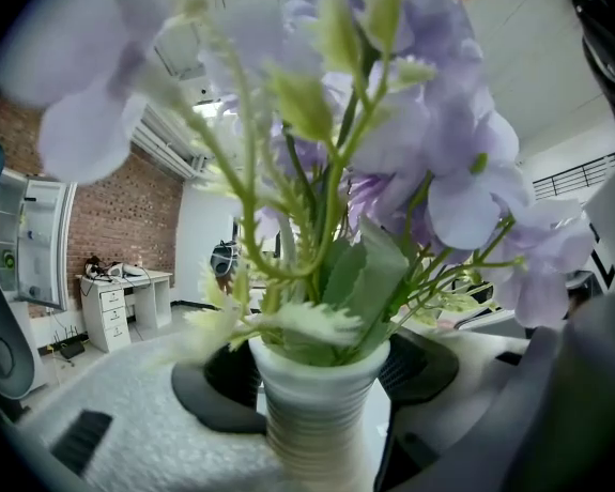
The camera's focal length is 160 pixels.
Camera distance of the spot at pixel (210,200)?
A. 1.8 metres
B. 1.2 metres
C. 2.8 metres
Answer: C
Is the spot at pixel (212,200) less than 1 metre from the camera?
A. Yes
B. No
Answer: B
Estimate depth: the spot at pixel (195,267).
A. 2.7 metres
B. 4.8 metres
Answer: A
